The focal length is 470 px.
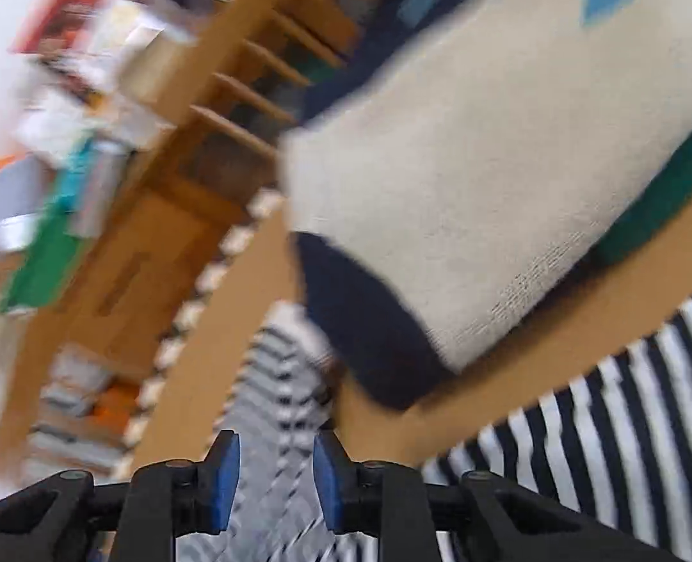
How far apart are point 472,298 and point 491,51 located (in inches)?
4.51

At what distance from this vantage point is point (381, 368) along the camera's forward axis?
180 mm

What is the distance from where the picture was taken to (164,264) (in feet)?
2.609

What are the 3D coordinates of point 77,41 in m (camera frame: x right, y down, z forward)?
(-0.416, -0.410, 0.621)

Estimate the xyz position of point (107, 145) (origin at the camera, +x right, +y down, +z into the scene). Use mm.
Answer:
(-344, -211, 628)

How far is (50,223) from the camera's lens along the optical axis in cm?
68.5

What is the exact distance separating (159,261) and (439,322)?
2.342ft

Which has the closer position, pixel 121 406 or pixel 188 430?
pixel 188 430

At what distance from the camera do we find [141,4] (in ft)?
1.741

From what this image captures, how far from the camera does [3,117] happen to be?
0.811m

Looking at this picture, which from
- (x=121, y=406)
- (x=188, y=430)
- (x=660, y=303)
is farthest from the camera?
(x=121, y=406)

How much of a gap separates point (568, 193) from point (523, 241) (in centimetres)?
2.5

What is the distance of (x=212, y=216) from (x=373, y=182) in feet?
2.008

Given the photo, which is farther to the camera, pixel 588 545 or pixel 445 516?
pixel 445 516

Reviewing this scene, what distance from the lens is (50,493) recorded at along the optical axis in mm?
68

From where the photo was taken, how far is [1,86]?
773mm

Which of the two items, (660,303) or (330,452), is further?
(660,303)

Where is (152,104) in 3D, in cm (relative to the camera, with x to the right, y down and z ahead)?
(-25.6, -25.0, 58.8)

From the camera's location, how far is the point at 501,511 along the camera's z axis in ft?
0.238

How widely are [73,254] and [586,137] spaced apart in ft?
2.666

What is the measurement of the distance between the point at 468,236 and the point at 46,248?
778 millimetres

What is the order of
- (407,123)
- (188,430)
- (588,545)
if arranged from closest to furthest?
(588,545) < (407,123) < (188,430)

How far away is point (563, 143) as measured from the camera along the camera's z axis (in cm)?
16.0
